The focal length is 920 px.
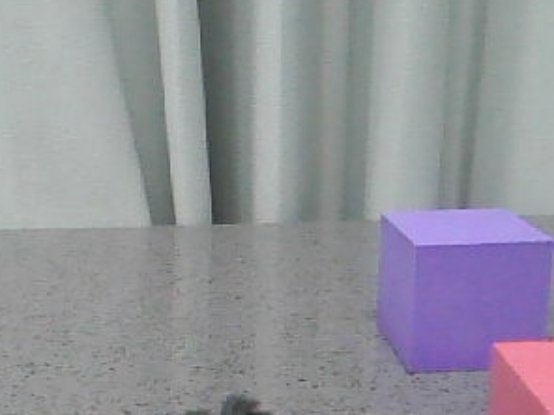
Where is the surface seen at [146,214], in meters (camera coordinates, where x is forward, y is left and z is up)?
(0.667, 0.095, -0.005)

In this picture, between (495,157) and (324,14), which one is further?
(495,157)

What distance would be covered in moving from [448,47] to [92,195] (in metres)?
0.276

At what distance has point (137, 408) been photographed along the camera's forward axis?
37.5 cm

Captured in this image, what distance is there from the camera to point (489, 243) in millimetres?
401

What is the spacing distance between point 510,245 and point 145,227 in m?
0.326

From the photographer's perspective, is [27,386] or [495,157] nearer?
[27,386]

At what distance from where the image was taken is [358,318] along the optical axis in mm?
477

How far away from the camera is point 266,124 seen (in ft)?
2.155

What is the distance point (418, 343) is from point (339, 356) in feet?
0.133

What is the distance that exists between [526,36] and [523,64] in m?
0.019

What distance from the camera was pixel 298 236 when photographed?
633 millimetres

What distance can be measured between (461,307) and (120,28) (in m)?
0.344

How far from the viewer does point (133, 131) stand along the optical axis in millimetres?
660

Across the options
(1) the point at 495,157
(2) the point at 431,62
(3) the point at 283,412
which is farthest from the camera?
(1) the point at 495,157

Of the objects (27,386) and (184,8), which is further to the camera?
(184,8)

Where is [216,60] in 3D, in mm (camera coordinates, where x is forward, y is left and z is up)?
(657, 43, 104)

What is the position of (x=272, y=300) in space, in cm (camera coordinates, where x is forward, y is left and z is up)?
(50.6, 0.3, -5.1)

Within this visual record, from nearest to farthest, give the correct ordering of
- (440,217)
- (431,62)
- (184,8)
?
(440,217)
(184,8)
(431,62)

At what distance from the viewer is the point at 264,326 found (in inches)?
18.43

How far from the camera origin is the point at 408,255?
1.338ft

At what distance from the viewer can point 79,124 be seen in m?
0.639

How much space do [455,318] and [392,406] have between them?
0.054m
